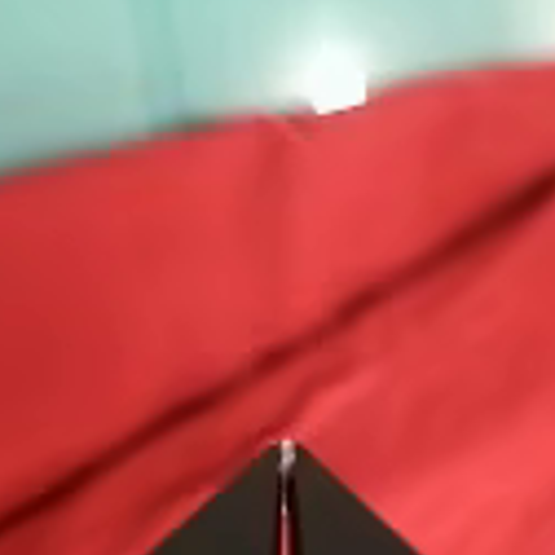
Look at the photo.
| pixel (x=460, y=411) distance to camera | 0.351 meters |
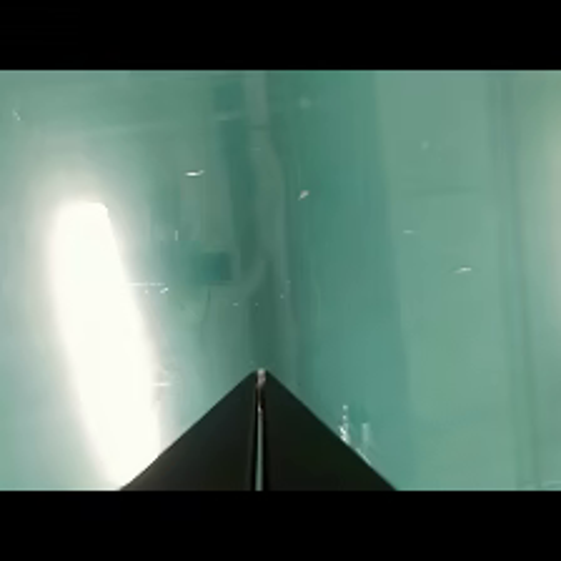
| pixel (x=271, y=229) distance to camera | 0.409 meters |
